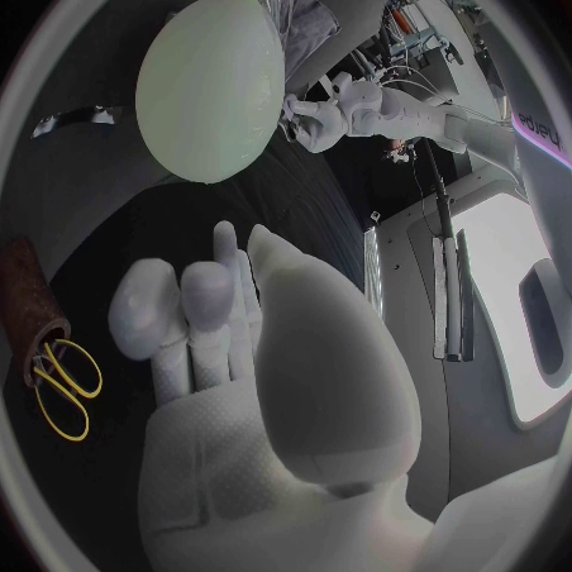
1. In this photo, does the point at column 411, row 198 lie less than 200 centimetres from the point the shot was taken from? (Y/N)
N.
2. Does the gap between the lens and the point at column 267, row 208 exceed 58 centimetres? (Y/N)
Y.
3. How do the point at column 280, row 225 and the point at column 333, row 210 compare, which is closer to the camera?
The point at column 280, row 225.
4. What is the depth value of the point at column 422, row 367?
110.5 centimetres.
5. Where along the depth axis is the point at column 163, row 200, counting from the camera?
56.2 centimetres.
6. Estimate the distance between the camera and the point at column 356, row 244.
237.1 centimetres.
